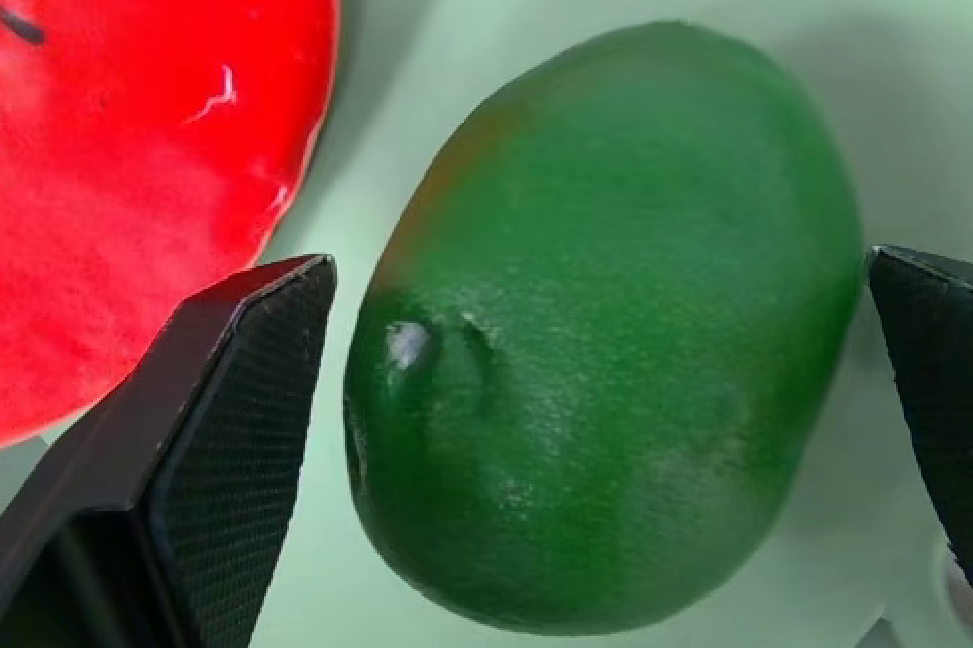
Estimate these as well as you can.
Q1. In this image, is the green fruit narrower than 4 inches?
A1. yes

